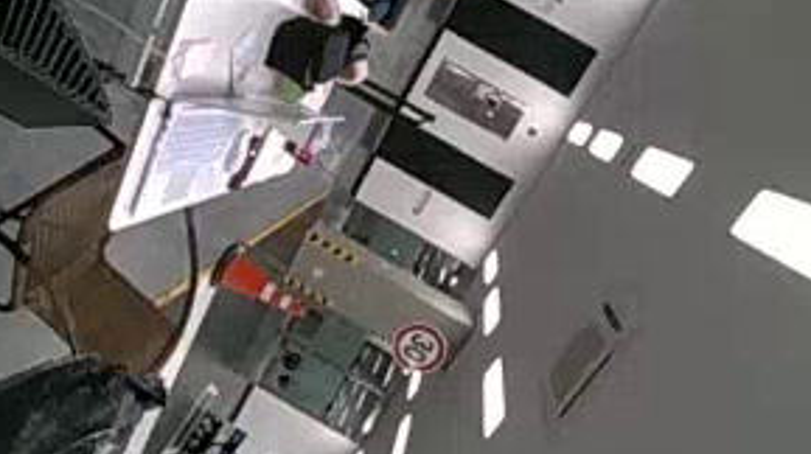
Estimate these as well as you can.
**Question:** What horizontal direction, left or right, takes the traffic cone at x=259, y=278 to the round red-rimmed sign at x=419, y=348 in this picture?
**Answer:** right

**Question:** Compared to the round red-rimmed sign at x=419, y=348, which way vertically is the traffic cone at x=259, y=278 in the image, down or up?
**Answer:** up

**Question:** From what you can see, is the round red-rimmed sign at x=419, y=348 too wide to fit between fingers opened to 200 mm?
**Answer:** yes

